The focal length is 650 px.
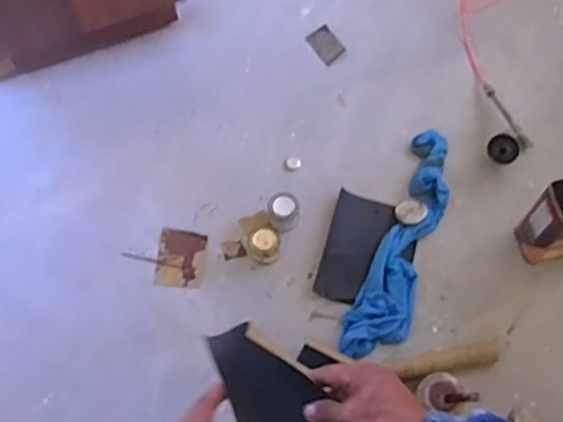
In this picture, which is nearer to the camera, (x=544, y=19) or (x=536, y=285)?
(x=536, y=285)

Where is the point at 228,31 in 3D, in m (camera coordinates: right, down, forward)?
(-0.158, -0.534, 1.927)

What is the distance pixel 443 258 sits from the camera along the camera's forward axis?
5.496 feet

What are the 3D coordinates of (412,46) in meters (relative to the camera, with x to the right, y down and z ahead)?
(0.391, -0.492, 1.922)

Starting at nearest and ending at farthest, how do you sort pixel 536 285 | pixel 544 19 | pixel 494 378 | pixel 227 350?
pixel 227 350, pixel 494 378, pixel 536 285, pixel 544 19

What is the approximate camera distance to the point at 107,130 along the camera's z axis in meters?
1.753

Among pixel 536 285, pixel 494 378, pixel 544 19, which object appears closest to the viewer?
pixel 494 378

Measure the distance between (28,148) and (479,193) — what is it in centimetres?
123.8

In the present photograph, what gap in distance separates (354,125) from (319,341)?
0.638m

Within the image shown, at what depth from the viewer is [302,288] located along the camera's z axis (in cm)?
162.7

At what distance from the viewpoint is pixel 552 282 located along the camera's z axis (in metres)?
1.701

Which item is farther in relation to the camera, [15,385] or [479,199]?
[479,199]

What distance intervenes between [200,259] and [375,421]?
1.135 meters

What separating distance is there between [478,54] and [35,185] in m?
1.283

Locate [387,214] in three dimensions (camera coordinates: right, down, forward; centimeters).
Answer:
(27.3, 1.0, 165.8)

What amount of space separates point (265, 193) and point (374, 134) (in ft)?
1.161

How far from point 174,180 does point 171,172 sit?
23 mm

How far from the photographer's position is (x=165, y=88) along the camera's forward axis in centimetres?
180.3

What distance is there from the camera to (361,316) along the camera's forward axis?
61.25 inches

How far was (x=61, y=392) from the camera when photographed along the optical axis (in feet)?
5.169

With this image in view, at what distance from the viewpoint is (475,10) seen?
186.3 cm

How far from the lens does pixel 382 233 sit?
1.636 meters
